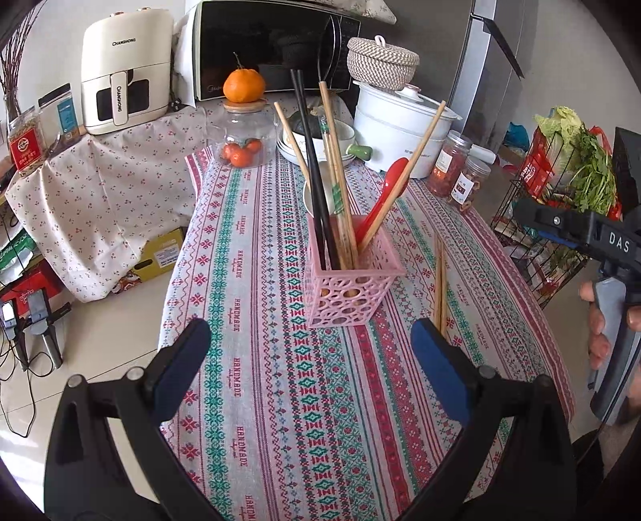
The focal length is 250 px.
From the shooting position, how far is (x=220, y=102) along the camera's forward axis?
49.2cm

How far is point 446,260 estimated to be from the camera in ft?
1.163

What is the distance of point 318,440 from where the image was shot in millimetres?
175

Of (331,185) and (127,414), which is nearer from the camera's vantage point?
(127,414)

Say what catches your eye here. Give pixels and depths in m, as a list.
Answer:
- red spoon (379,204): 0.229 m
- pink lattice utensil holder (349,281): 0.201 m
- patterned desk (281,401): 0.199 m

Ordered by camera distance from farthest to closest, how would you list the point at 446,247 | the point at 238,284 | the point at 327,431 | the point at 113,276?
the point at 113,276 → the point at 446,247 → the point at 238,284 → the point at 327,431

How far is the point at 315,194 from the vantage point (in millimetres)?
205

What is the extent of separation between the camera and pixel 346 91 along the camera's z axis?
685 millimetres

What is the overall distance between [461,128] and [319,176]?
0.641 m

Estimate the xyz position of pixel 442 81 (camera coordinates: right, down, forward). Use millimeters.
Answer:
(396, -511, 526)

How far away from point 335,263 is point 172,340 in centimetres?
18.8

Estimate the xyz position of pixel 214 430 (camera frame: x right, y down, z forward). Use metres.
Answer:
(-0.086, 0.162, 0.168)

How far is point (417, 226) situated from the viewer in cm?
40.6

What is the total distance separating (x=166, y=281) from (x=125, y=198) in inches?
10.24

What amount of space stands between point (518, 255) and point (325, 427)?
631mm

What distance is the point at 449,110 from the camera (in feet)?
1.379

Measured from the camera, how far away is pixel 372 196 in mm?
447

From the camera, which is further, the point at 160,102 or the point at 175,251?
the point at 175,251
